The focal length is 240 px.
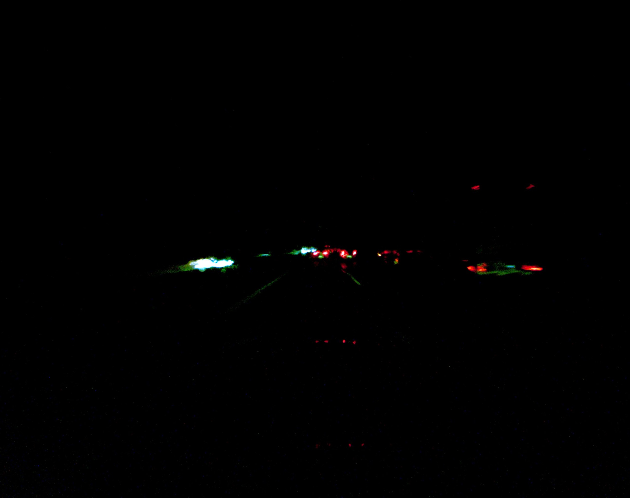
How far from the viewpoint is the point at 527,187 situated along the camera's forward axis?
8.76 meters

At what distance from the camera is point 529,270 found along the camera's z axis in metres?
8.73

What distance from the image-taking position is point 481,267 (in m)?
9.71

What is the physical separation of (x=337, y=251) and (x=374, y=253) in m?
8.62

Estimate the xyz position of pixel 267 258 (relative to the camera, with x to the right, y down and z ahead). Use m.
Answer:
(-3.99, 0.82, 18.00)

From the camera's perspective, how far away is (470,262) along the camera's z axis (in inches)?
377

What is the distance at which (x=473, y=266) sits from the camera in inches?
374

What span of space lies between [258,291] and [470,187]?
31.0ft

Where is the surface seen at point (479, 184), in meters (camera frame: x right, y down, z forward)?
(6.27, -2.45, 9.25)

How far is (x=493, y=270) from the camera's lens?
8709 mm

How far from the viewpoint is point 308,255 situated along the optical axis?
29844mm

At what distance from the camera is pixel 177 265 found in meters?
8.75

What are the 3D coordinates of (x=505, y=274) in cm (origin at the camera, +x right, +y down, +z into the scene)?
(683, 99, 867)

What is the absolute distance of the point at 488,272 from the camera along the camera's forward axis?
28.7ft
